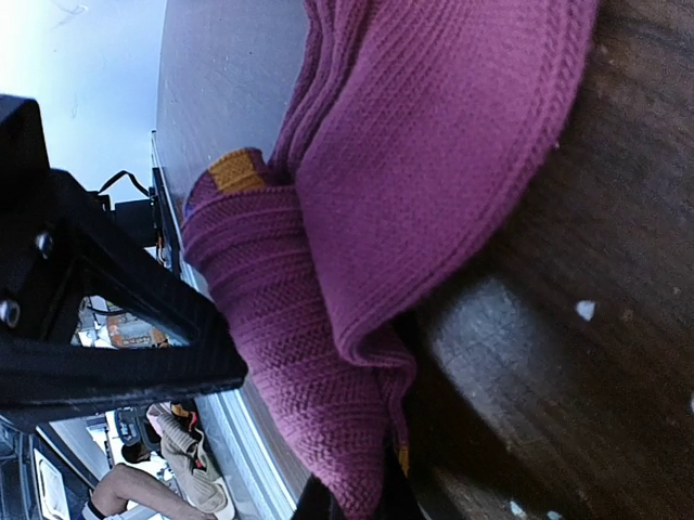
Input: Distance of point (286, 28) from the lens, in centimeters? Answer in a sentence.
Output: Point (286, 28) appears at a camera distance of 10 cm.
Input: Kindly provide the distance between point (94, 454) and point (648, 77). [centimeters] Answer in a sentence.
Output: The vector from point (94, 454) to point (648, 77) has a length of 456 cm.
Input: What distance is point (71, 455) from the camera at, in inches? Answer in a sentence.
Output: Looking through the camera, point (71, 455) is about 106 in away.
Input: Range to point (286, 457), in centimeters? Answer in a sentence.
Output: The distance from the camera to point (286, 457) is 18 cm.
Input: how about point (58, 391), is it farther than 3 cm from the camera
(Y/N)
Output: Y
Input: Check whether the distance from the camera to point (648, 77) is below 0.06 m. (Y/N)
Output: Y
